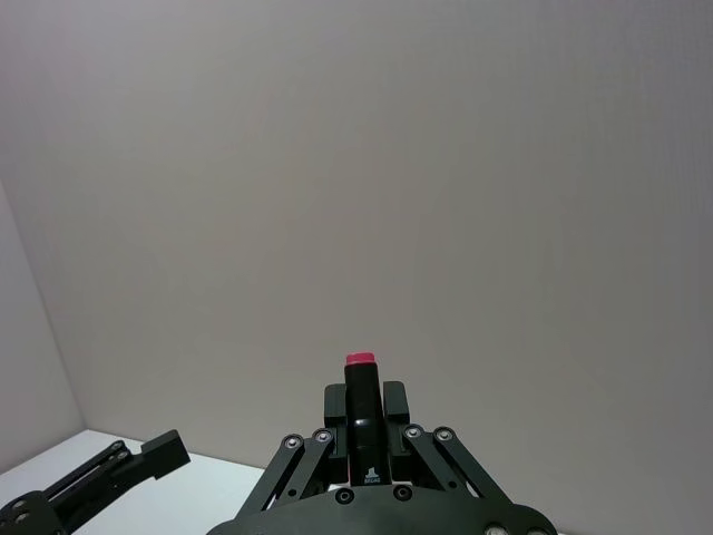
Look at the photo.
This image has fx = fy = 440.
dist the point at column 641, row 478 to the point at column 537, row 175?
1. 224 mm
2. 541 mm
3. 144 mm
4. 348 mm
1.
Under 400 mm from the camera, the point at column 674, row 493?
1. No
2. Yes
2.
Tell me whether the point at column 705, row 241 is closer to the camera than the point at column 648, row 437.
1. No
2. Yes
2.
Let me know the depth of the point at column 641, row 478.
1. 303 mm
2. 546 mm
1.
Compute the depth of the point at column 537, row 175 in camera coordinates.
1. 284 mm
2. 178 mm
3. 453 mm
1.
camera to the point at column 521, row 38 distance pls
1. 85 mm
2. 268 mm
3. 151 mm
2.
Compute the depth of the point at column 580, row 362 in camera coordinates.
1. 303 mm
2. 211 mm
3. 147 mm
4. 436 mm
1.
